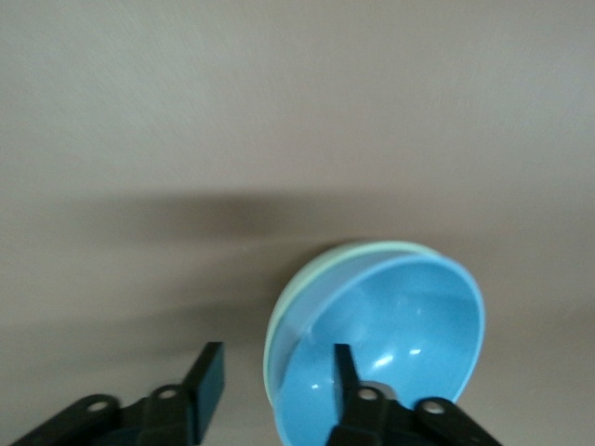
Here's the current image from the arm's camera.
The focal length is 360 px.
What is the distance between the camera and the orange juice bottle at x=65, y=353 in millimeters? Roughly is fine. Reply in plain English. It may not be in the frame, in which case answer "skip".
skip

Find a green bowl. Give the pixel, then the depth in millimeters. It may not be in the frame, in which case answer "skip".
x=372, y=248, 221 mm

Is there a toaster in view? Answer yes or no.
no

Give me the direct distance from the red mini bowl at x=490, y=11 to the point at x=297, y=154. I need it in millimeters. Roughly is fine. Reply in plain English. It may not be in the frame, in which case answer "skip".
skip

